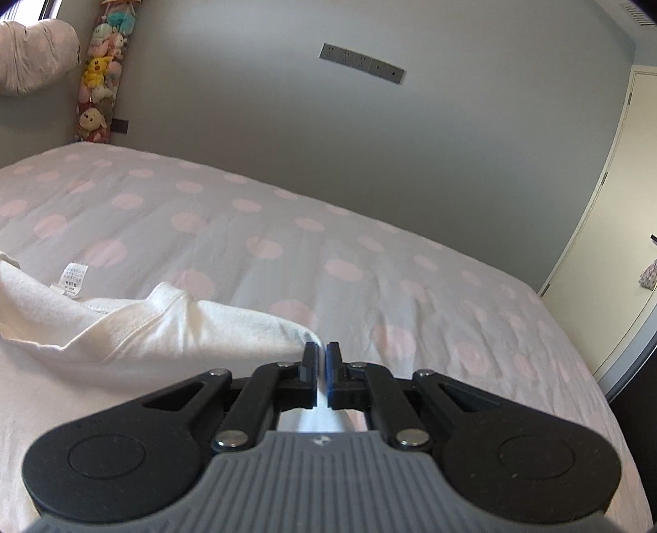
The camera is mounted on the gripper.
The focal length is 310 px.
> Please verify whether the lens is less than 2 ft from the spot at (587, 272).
no
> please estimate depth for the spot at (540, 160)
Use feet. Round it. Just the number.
4
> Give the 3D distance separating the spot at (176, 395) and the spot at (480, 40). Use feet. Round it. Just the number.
6
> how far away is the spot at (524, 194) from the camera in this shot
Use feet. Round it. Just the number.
5
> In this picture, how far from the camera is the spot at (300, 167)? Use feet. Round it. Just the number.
5
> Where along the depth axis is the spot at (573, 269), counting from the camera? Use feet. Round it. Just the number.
5
